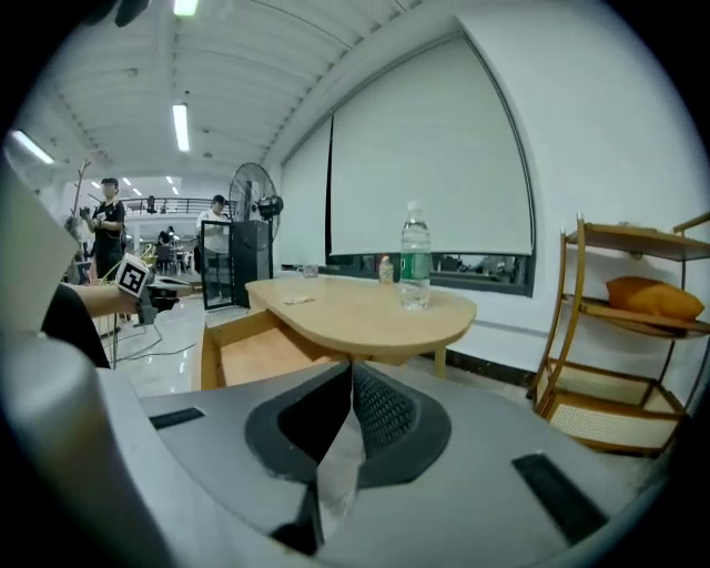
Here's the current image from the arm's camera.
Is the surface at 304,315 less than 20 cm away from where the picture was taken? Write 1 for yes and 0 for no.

0

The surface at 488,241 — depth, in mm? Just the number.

771

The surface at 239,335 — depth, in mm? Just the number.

401

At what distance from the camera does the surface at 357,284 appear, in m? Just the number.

0.729

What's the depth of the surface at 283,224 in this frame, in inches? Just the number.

108.6

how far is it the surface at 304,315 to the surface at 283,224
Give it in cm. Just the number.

292.8

